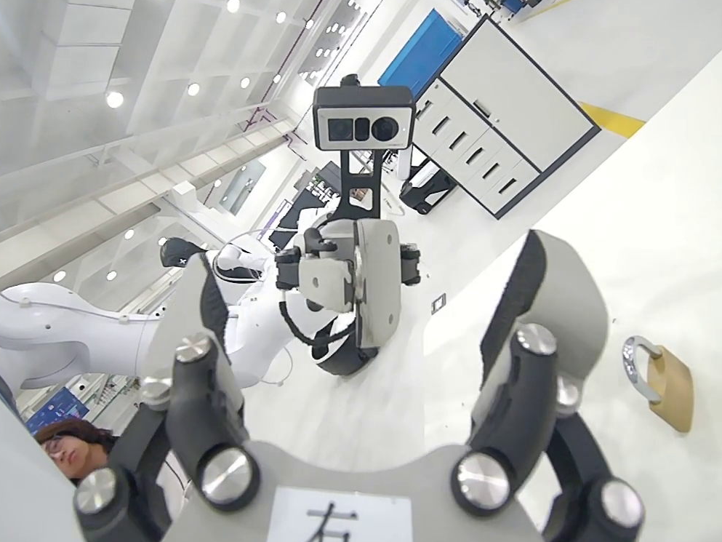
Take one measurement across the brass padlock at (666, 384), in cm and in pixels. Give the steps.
Physical span ≈ 6.5 cm
Endpoints: (631, 336), (692, 420)
Span in the image = sqrt((692 - 631)^2 + (420 - 336)^2) = 104 px
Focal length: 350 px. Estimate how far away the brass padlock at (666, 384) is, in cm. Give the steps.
Distance from the camera = focal length * physical span / span in the image = 350 * 6.5 / 104 = 21.9 cm
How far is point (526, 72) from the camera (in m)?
1.884
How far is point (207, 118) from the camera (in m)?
5.660
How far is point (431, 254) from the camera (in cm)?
292.2
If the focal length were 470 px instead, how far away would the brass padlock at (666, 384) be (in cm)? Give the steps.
Distance from the camera = focal length * physical span / span in the image = 470 * 6.5 / 104 = 29.4 cm
